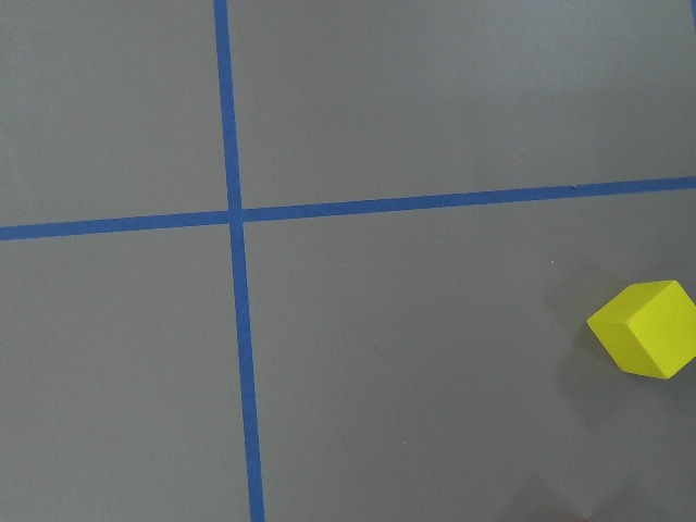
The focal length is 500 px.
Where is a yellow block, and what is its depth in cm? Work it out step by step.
Pixel: (648, 327)
Edges: (622, 290), (681, 368)
Apparent size = sqrt((681 - 622)**2 + (368 - 290)**2) = 98 px
Actual size ~ 7.0 cm
Distance from the camera = focal length * actual size / apparent size = 500 * 7.0 / 98 = 35.7 cm
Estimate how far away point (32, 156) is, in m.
0.371
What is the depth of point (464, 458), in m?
0.377
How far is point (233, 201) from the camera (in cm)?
38.0
